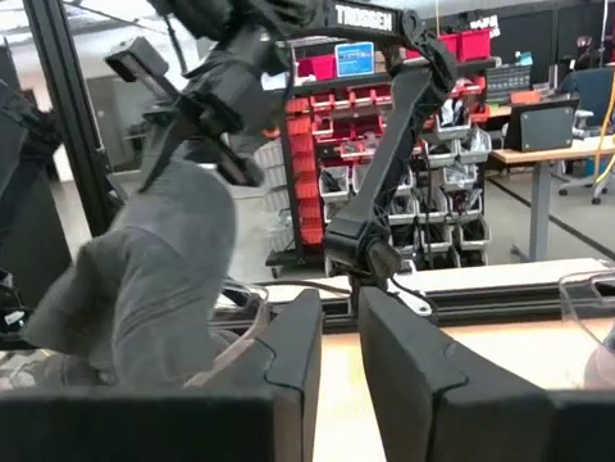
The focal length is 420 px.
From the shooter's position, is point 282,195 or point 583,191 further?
point 583,191

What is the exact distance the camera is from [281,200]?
2.754m

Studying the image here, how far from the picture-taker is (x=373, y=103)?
2.047 m

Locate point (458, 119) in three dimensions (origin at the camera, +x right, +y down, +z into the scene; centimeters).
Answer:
(73.9, -54.6, 202.2)

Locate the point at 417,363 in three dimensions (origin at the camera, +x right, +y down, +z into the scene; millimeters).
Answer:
(17, 21, 64)

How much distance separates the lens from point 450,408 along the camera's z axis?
54 millimetres

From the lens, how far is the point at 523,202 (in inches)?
142.92

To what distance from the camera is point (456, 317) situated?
1.855 ft

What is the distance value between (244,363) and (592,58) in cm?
533.7

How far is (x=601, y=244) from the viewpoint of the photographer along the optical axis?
101.80 inches

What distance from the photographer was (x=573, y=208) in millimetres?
3253

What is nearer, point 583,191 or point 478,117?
point 478,117

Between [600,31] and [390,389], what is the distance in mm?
5497

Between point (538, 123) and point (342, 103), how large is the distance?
95.0cm

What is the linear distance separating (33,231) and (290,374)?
3065 mm

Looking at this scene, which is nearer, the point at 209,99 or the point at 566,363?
the point at 209,99

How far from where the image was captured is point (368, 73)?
199.9 cm
